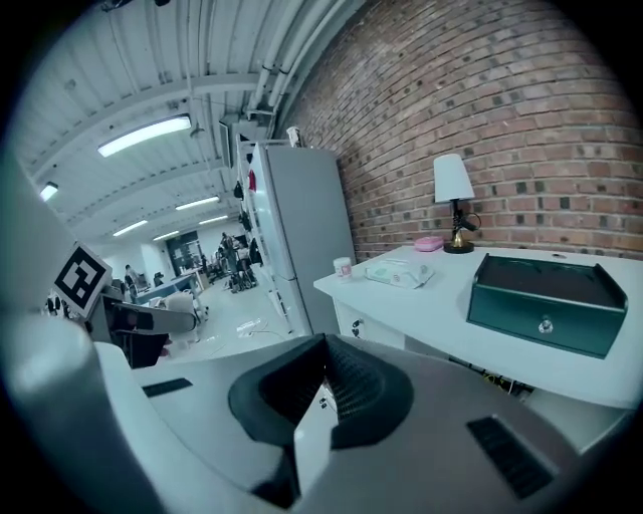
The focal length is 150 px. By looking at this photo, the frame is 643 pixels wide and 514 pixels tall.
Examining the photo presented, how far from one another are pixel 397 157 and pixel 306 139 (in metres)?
1.166

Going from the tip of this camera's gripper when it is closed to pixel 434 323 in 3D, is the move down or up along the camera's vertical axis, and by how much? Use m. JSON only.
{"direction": "down", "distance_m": 0.065}

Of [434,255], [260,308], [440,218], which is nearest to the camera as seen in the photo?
[434,255]

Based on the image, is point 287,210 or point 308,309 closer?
point 287,210

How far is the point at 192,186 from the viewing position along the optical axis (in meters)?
3.073

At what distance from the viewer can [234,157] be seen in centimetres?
239.5

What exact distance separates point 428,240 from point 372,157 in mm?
650

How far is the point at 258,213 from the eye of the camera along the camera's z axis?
1.161m

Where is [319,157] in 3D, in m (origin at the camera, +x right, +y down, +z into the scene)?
(-0.035, -0.737, 0.980)

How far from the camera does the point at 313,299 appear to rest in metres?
1.029

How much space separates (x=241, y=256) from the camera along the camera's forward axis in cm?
395.1

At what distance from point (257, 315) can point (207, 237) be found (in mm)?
3649

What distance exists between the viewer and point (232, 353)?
50.66 inches

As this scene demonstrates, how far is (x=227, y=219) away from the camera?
164.08 inches

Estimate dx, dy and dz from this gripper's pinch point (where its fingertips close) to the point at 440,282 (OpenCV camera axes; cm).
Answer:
(32.0, 1.2, 24.3)

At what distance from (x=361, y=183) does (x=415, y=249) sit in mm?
614

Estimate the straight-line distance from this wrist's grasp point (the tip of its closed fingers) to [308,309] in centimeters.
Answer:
96.2

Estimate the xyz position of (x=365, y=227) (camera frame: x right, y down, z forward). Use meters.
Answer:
(0.307, -0.236, 1.116)

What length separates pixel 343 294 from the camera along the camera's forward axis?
0.439 m

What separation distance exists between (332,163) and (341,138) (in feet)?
0.824

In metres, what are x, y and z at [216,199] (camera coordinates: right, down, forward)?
(-3.264, -1.788, 3.832)

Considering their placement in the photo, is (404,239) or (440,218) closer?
(440,218)

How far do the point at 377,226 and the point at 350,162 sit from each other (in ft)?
1.774

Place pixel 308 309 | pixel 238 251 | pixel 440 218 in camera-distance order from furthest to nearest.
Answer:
pixel 238 251
pixel 308 309
pixel 440 218

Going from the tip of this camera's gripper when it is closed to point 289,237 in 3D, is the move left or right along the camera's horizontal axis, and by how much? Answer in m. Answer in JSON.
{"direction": "left", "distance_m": 0.208}

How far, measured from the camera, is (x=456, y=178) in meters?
0.432

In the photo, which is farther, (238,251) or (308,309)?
(238,251)
